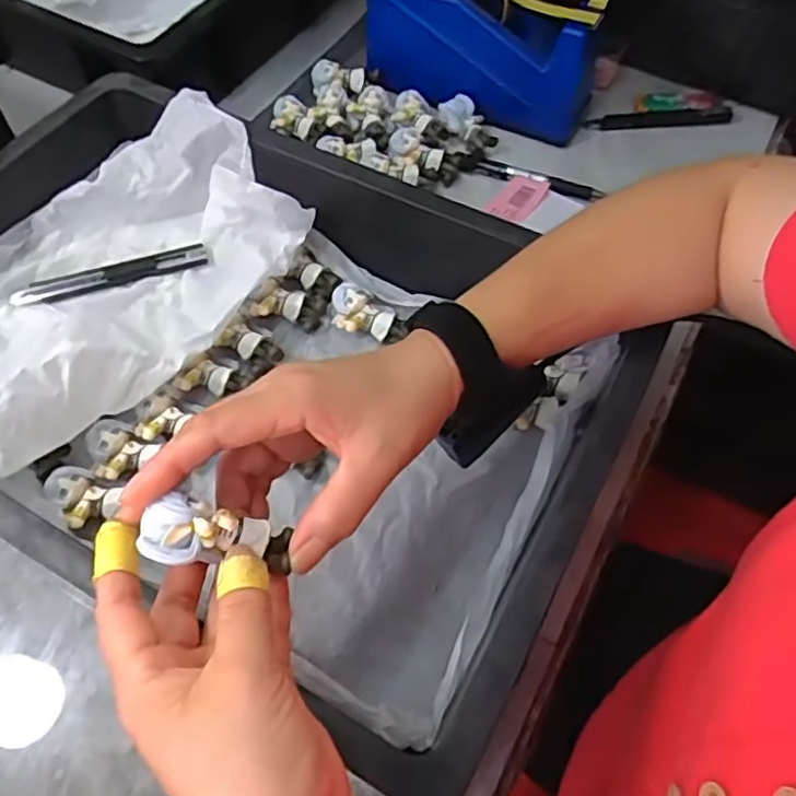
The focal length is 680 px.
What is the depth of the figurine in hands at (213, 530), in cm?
28.0
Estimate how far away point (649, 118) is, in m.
0.583
